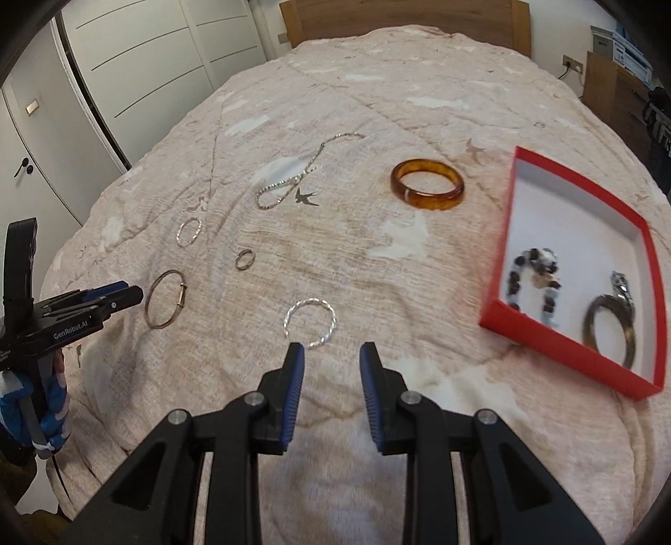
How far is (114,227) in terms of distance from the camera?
33.8cm

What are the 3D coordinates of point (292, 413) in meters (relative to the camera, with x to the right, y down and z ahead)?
(-0.013, 0.043, 0.077)

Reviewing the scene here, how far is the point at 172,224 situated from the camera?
280mm

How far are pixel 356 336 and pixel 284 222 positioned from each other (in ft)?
0.423

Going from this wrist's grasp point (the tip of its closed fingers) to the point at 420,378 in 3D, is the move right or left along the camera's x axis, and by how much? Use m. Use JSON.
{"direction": "right", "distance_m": 0.053}

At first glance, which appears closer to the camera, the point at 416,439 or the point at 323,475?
the point at 416,439

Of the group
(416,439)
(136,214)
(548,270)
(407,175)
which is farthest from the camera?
(136,214)

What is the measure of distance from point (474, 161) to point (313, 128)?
239 millimetres

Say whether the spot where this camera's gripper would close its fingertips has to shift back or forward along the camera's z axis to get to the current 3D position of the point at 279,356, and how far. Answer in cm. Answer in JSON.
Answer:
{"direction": "forward", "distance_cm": 4.2}

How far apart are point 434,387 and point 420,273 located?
82 mm

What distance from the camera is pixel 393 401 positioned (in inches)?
2.99

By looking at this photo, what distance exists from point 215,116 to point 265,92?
0.522 feet

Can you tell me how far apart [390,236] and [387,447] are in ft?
0.549

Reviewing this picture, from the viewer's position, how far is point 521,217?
193 mm

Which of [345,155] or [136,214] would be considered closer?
[345,155]

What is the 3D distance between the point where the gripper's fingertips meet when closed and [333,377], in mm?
36

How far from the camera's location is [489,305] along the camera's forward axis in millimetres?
135

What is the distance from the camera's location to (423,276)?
0.179 m

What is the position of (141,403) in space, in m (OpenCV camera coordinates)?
(-0.178, 0.113, 0.172)

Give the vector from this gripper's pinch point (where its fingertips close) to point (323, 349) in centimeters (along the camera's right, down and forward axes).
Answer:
(-0.6, 0.8, 3.9)

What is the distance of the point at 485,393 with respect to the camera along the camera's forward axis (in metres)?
0.123

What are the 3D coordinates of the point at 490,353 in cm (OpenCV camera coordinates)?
(10.4, 4.7, 14.1)

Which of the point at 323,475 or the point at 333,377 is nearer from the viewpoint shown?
the point at 323,475

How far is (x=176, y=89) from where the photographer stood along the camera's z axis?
2.804 ft

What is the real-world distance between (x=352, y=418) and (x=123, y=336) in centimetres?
25.9

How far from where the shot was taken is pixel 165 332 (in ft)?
0.702

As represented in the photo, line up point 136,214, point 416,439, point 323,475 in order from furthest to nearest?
point 136,214
point 323,475
point 416,439
